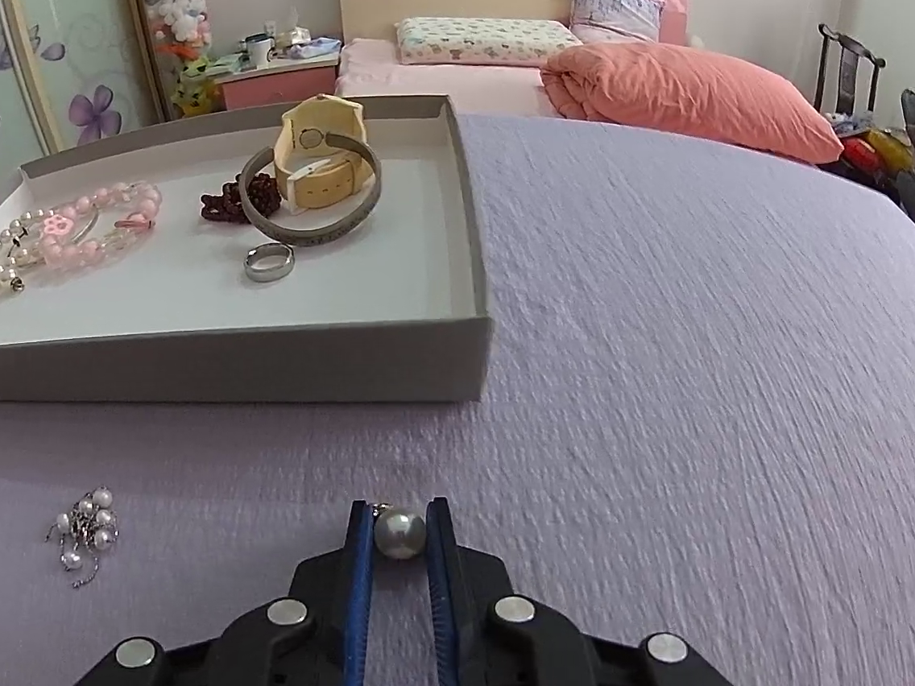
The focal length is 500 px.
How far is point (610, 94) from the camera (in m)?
0.81
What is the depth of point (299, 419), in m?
0.15
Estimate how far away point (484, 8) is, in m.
1.53
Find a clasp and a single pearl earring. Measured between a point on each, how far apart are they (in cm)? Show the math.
Clasp: at (84, 531), depth ≈ 12.4 cm
Single pearl earring: at (399, 531), depth ≈ 11.9 cm
Offset in the image plane ≈ 9.6 cm
Depth offset = 12.4 - 11.9 = 0.5 cm
Straight-line distance = √(offset in the image plane² + depth offset²) = √(9.6² + 0.5²) = 9.6 cm
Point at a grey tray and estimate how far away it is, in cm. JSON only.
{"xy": [176, 368], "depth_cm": 14.0}
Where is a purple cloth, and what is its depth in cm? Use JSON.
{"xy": [723, 392], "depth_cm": 15.2}
